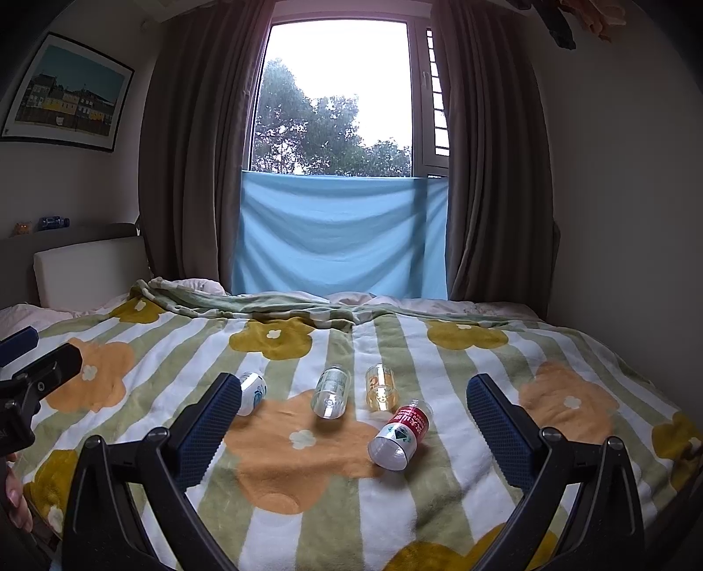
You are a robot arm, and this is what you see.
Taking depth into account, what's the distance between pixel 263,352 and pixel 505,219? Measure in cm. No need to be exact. I'd say 116 centimetres.
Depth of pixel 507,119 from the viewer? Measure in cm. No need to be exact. Pixel 507,119 sits about 95 centimetres away.
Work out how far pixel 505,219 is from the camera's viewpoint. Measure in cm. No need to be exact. I'd say 108 centimetres.
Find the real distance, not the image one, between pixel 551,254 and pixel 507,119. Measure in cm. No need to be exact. It comes to 72 centimetres.
